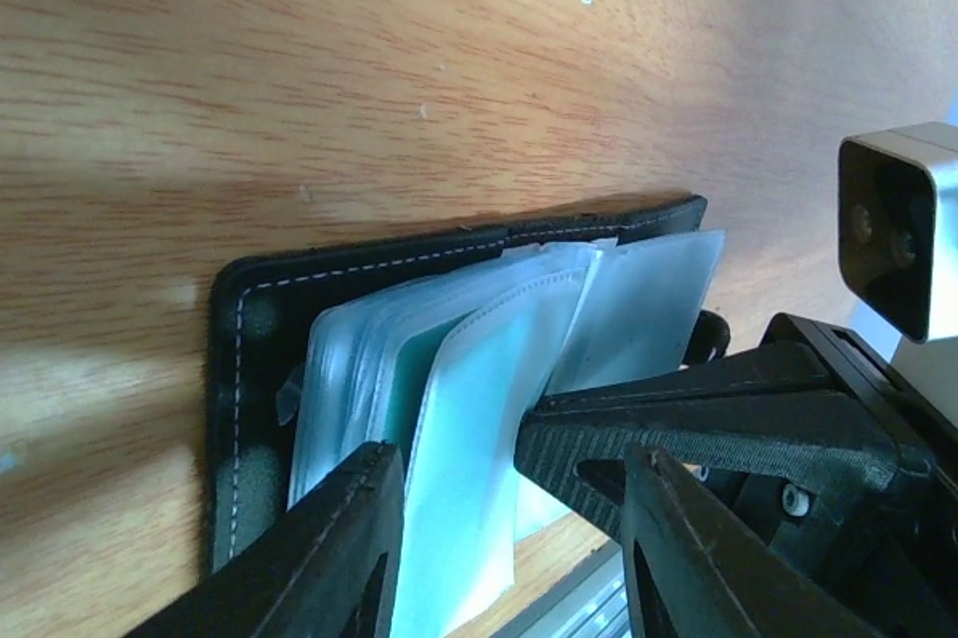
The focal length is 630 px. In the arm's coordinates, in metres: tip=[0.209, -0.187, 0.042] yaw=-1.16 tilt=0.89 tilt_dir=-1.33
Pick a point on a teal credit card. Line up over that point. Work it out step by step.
Teal credit card: at (466, 436)
Spot straight below the gripper: (418, 410)
Gap right in the image: about 0.012 m
Gap up in the image: about -0.018 m
Image right, in the arm's axes = (cos(yaw), sin(yaw)) = (cos(-1.16), sin(-1.16)) = (0.399, -0.917)
Image up, in the arm's axes = (-sin(yaw), cos(yaw)) = (0.917, 0.399)
Move = gap right * image right + gap up * image up = 0.012 * (0.399, -0.917) + (-0.018) * (0.917, 0.399) = (-0.012, -0.018) m
New position = tip + move = (0.209, -0.187) + (-0.012, -0.018) = (0.197, -0.205) m
Length of the move = sqrt((-0.012)^2 + (-0.018)^2) = 0.022 m
Already lined up (within 0.02 m)? 0.022 >= 0.02, so no
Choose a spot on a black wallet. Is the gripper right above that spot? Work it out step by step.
Black wallet: at (241, 356)
Spot straight below the gripper: (418, 410)
Gap right in the image: about -0.022 m
Gap up in the image: about 0.020 m
Image right, in the arm's axes = (cos(yaw), sin(yaw)) = (cos(-1.16), sin(-1.16)) = (0.399, -0.917)
Image up, in the arm's axes = (-sin(yaw), cos(yaw)) = (0.917, 0.399)
Move = gap right * image right + gap up * image up = -0.022 * (0.399, -0.917) + 0.020 * (0.917, 0.399) = (0.010, 0.028) m
New position = tip + move = (0.209, -0.187) + (0.010, 0.028) = (0.219, -0.159) m
Length of the move = sqrt(0.010^2 + 0.028^2) = 0.030 m
Lined up (within 0.02 m)? 0.030 >= 0.02, so no
